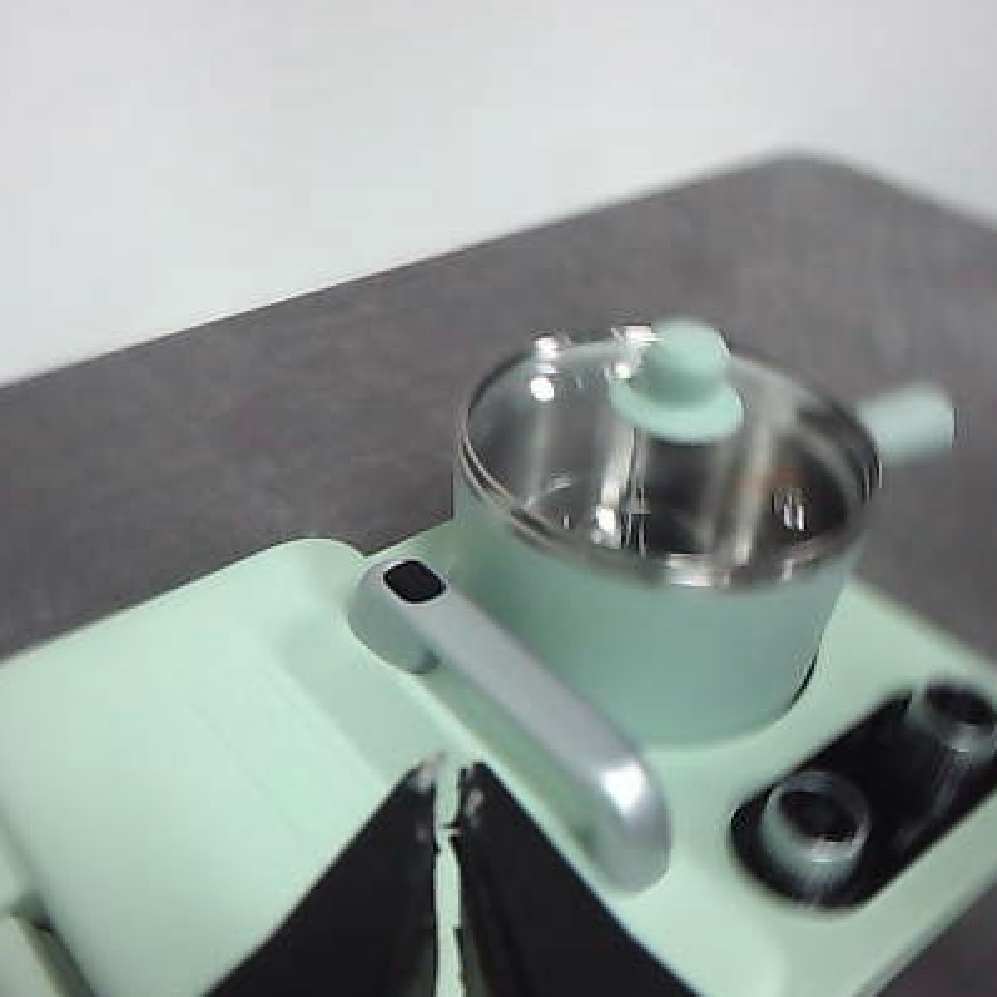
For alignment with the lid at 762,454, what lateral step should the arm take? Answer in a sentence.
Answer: The TCP must translate sideways to align with the lid at 762,454, by 12.9 cm right.
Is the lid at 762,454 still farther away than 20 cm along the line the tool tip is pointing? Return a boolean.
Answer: true
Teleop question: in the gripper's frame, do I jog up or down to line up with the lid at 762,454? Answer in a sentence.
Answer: To aim directly at the lid at 762,454, the end effector must shift, in its own frame, down.
